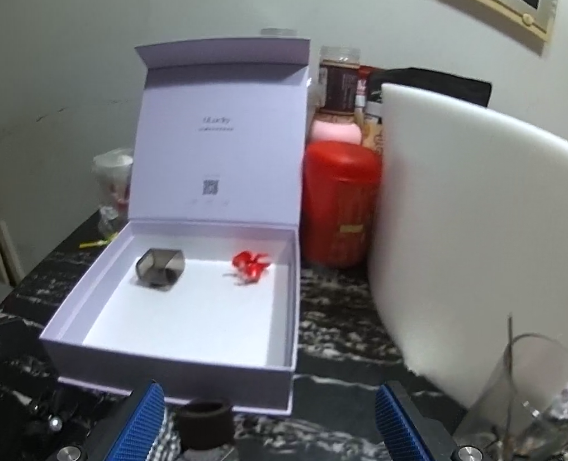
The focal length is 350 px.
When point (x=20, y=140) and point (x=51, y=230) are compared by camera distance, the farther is point (x=51, y=230).
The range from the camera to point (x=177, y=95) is 0.429 metres.
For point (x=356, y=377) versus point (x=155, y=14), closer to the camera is point (x=356, y=377).
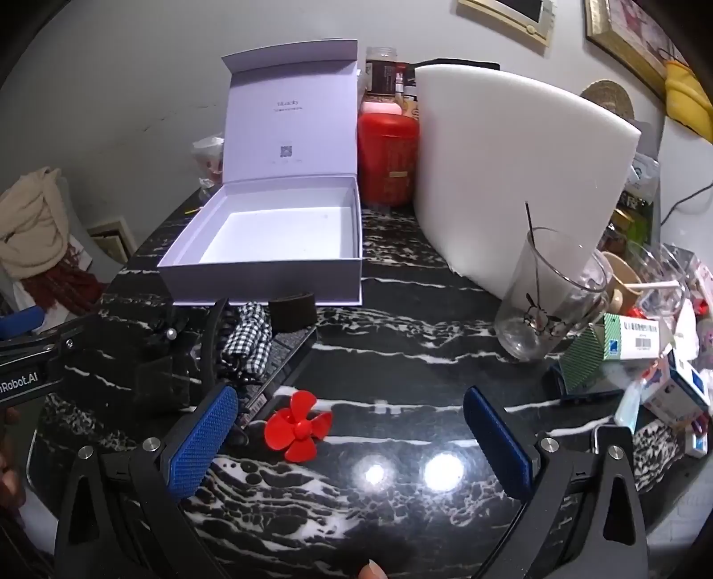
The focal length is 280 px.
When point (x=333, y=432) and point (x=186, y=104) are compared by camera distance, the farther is point (x=186, y=104).
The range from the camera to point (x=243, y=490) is 0.155 metres.
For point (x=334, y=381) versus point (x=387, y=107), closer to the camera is point (x=334, y=381).
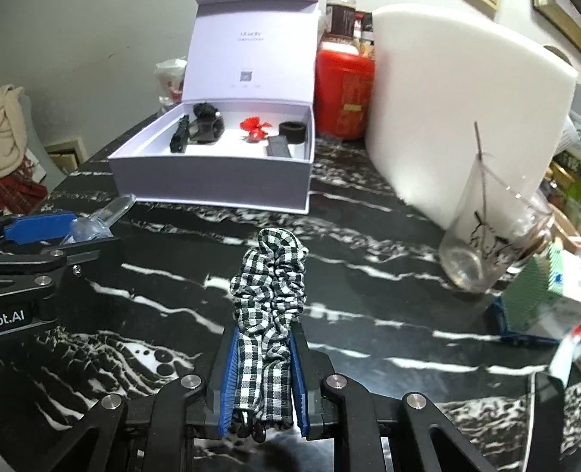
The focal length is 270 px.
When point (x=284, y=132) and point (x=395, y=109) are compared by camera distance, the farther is point (x=284, y=132).
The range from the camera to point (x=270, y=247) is 0.124 metres.
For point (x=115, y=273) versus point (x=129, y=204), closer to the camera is point (x=129, y=204).
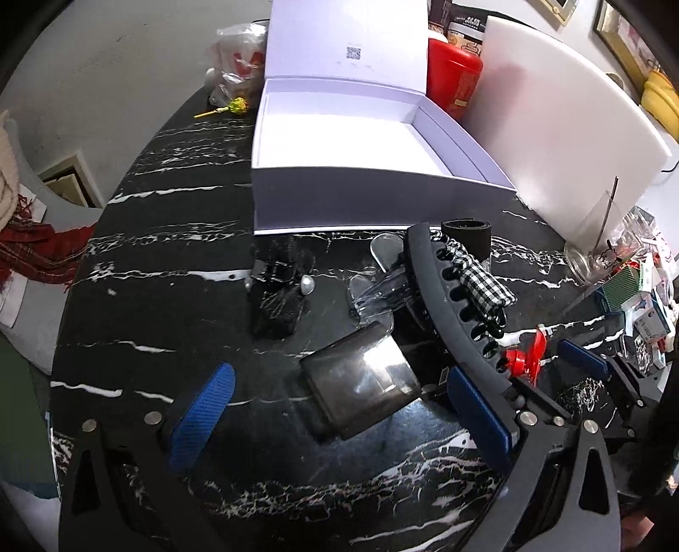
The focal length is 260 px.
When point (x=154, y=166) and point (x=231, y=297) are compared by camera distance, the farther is point (x=154, y=166).
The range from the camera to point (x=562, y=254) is 0.249 metres.
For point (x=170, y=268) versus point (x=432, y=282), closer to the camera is point (x=432, y=282).
